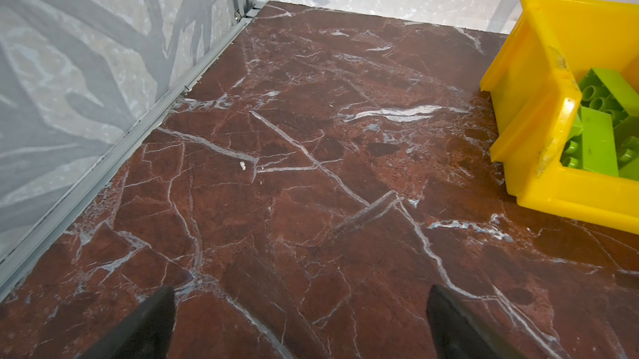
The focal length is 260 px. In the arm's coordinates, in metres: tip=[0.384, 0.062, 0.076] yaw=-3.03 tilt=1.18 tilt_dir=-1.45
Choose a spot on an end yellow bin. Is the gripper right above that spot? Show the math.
End yellow bin: at (571, 35)
Where the gripper would land: (300, 335)
Error right in the picture: about 0.248 m
Error up in the picture: about 0.202 m
Picture right, in the arm's axes = (cos(yaw), sin(yaw)) = (cos(-3.03), sin(-3.03)) = (-0.994, -0.111)
Picture up, in the arm's axes = (-sin(yaw), cos(yaw)) = (0.111, -0.994)
Move = error right * picture right + error up * picture up = 0.248 * (-0.994, -0.111) + 0.202 * (0.111, -0.994) = (-0.224, -0.228) m
Target = tip + move = (0.384, 0.062) + (-0.224, -0.228) = (0.160, -0.166) m
Length of the move = sqrt((-0.224)^2 + (-0.228)^2) = 0.320 m
Lined up (within 0.02 m)? 0.320 >= 0.02, so no
